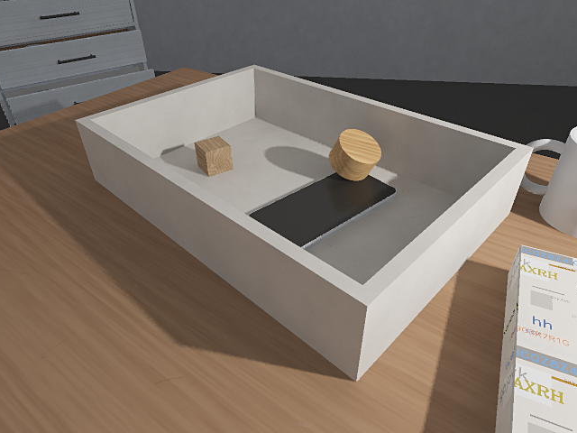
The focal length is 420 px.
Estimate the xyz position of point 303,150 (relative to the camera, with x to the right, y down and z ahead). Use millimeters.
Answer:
(19, -86, 541)

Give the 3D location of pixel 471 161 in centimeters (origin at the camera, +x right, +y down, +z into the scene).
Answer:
(18.3, -5.6, 42.1)

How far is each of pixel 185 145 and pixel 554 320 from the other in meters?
0.45

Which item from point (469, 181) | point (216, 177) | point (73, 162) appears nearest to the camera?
point (469, 181)

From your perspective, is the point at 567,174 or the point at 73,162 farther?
the point at 73,162

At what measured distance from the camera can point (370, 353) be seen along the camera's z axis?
27.7 cm

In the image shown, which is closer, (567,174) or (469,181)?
(567,174)

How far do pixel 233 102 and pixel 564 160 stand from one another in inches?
15.76

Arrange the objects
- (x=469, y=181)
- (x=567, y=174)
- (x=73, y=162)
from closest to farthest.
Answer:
(x=567, y=174), (x=469, y=181), (x=73, y=162)

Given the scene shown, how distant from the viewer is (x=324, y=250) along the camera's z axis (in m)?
0.38

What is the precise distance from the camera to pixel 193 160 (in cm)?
52.4

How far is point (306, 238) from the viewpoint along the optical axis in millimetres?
385

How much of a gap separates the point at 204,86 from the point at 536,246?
0.42m

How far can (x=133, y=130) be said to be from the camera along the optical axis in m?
0.49

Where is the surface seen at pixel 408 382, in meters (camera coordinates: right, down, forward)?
(0.080, 0.110, 0.280)

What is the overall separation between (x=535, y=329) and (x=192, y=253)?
0.28 m

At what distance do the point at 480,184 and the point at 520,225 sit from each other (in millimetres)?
113

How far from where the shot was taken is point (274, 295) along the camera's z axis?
12.12 inches

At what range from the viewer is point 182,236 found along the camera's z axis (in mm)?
382

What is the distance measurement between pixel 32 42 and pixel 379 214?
2.06 m

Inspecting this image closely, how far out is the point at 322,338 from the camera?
287mm

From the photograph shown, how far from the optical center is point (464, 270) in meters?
0.36
